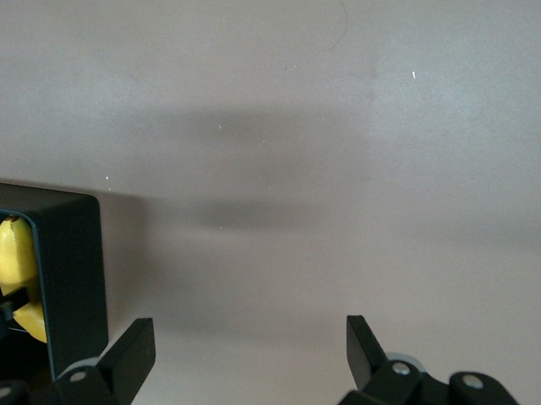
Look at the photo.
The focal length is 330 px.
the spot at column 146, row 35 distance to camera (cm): 33.5
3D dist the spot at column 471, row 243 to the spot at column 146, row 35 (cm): 39.6
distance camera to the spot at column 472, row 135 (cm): 30.6
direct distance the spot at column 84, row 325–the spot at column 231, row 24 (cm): 37.9
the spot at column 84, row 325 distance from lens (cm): 39.0
